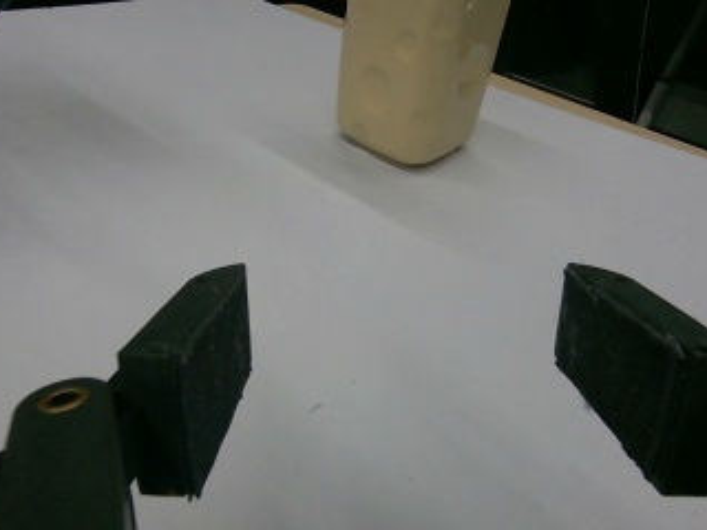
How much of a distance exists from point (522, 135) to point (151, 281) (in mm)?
302

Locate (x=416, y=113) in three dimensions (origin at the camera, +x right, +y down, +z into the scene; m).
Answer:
(0.038, -0.092, 0.290)

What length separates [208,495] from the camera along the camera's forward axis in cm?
15.0

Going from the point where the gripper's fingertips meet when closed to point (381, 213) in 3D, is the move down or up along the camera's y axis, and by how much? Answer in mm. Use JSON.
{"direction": "up", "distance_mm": 37}

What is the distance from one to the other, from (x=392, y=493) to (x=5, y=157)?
287 mm

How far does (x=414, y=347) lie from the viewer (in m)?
0.20

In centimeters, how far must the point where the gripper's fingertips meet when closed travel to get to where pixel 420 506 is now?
8.3

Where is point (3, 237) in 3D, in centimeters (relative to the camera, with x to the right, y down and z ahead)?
(-16.7, -1.3, 23.2)

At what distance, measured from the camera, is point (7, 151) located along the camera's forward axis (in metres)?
0.29

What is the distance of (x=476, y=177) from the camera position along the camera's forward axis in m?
0.32

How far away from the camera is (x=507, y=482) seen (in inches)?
6.39

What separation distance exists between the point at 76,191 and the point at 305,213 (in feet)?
0.41

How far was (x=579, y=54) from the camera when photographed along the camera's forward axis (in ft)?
6.60

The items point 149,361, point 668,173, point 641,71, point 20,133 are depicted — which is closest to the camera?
point 149,361

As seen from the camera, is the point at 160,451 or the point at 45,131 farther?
the point at 45,131

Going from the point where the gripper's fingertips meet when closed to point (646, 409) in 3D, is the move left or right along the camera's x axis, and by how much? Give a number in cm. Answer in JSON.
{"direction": "right", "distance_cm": 3.5}

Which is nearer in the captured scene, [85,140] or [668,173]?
[85,140]

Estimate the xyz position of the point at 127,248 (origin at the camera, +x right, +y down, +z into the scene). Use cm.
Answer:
(-11.0, -0.8, 23.5)

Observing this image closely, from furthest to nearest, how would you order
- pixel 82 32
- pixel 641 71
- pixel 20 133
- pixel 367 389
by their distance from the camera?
1. pixel 641 71
2. pixel 82 32
3. pixel 20 133
4. pixel 367 389

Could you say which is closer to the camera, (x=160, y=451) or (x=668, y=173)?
(x=160, y=451)

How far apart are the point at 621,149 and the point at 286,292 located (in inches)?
12.32

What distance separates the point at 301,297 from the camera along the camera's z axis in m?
0.22

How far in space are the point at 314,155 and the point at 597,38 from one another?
1.94 m

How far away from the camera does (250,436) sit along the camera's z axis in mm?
167

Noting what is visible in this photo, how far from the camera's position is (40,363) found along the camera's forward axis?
0.18 meters

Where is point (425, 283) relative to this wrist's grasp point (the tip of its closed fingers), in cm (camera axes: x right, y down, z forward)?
(2.4, 0.3, 12.4)
